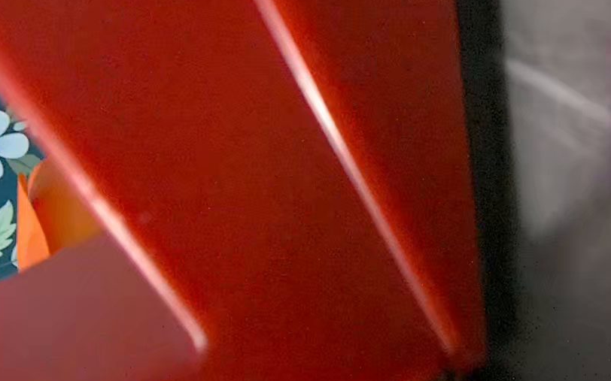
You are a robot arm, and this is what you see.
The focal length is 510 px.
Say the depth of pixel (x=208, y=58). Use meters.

roughly 0.053 meters

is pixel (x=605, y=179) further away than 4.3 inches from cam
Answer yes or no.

no

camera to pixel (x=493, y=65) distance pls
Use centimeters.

roughly 6.5 centimeters

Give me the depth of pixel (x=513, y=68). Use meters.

roughly 0.062 meters

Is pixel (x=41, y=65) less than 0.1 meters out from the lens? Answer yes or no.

yes

